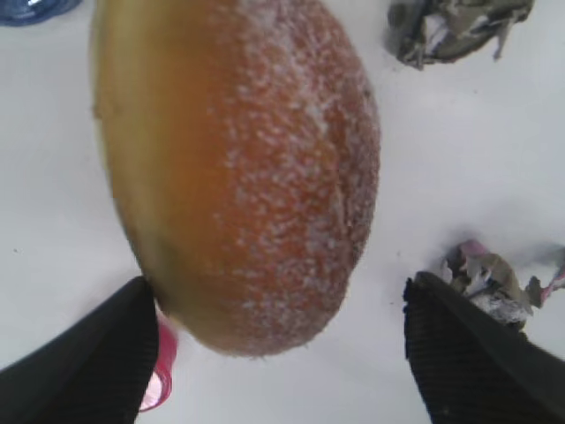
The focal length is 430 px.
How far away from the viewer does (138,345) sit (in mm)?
103

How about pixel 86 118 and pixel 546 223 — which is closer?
pixel 86 118

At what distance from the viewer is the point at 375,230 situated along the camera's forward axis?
0.17 metres

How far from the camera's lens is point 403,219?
0.16 m

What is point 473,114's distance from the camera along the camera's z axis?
0.14 m

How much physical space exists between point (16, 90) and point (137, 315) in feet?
0.26

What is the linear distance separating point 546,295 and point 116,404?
15.7 cm

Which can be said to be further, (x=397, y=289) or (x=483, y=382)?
(x=397, y=289)

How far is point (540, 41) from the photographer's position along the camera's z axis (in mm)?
135

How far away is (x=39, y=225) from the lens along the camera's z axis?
0.15 meters

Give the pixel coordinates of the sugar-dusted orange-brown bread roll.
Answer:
[257,176]

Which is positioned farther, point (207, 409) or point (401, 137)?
point (207, 409)

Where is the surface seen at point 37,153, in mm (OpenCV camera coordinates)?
(-77, -13, 137)

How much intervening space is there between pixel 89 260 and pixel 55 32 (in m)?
0.08

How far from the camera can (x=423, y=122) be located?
144mm

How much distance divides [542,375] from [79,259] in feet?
0.48

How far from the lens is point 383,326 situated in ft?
0.63

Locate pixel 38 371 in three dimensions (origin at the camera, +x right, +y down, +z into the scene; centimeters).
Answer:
(-4.1, 3.0, 7.4)
